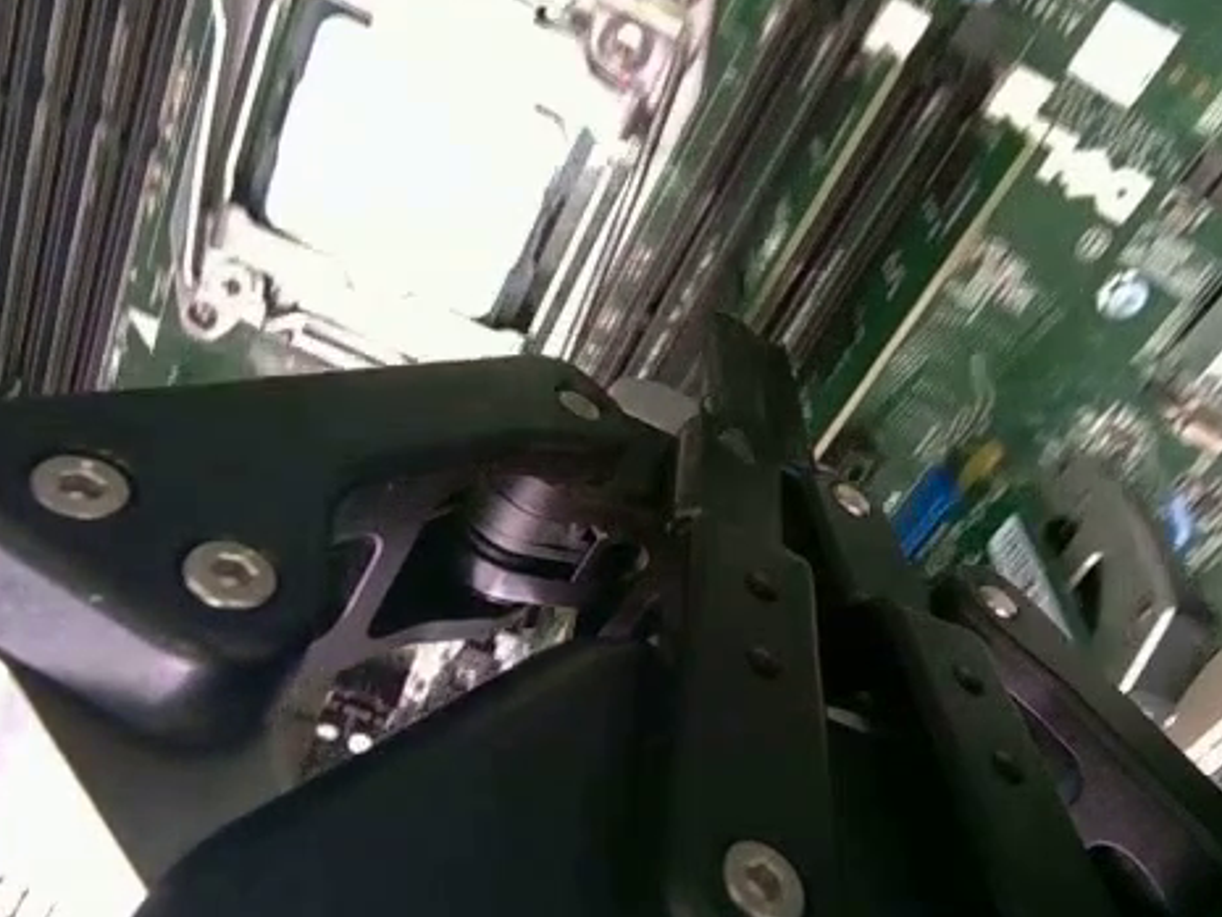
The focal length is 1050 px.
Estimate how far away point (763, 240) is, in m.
0.18
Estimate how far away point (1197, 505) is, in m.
0.21
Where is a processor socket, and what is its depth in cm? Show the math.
Pixel: (445, 109)
Edges: (215, 76), (665, 158)
Size in pixels = √((665 − 215)² + (158 − 76)²) = 457 px
Actual size ≈ 7.6 cm
Depth = focal length × actual size ÷ size in pixels = 1050 × 7.6 ÷ 457 = 17.5 cm
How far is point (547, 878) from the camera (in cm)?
6.6
